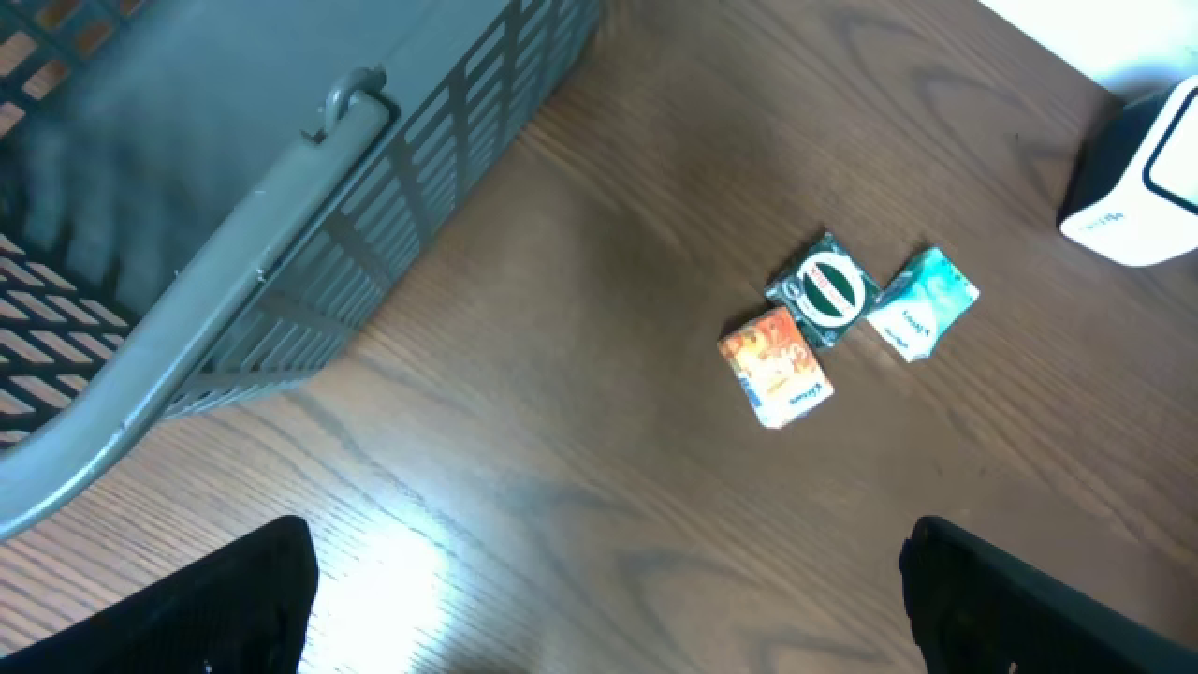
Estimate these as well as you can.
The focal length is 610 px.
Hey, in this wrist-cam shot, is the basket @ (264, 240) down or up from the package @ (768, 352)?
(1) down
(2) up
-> 2
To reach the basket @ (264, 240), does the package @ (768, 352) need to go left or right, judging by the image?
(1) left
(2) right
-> 1
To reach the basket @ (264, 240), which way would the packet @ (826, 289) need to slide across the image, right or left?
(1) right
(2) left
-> 2
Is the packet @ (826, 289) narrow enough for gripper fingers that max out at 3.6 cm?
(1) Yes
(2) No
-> 2
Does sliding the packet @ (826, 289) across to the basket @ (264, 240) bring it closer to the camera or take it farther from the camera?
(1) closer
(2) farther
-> 1
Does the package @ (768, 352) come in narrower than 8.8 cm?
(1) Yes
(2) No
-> 1
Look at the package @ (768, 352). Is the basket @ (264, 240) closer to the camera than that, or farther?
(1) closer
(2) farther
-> 1
